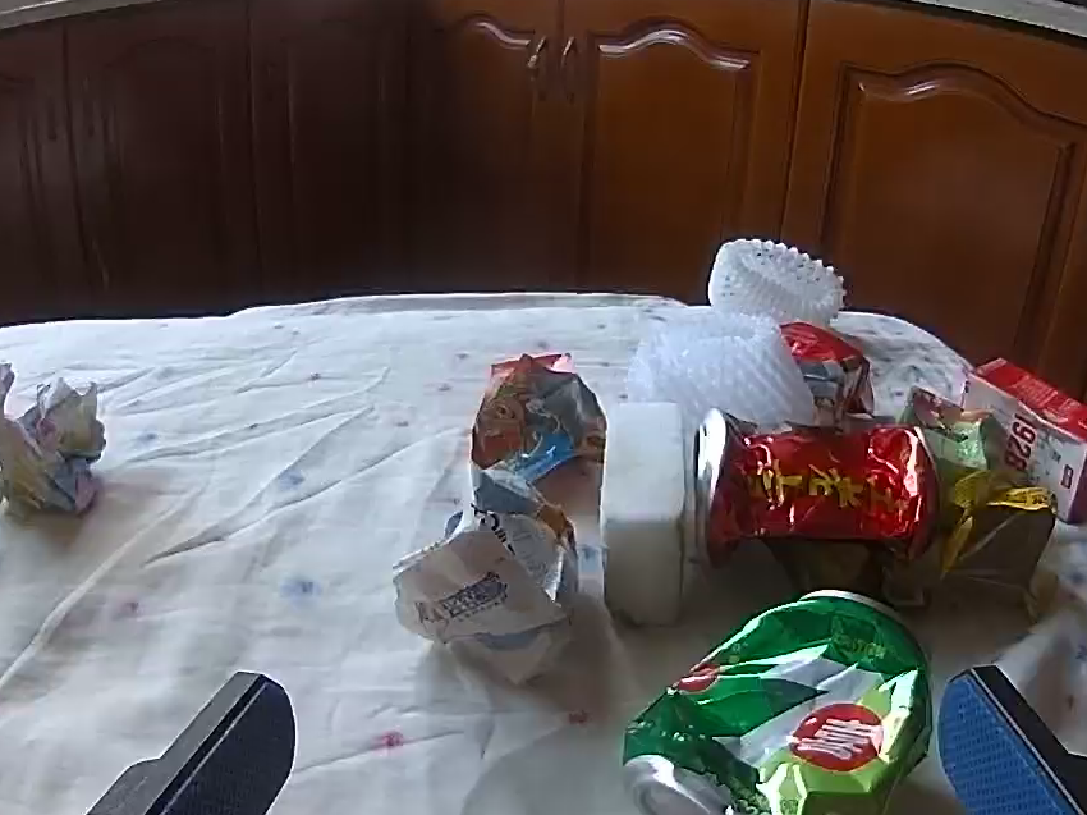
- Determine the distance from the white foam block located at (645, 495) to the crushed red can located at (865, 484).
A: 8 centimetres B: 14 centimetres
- A
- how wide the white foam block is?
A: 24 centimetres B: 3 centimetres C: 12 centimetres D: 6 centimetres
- B
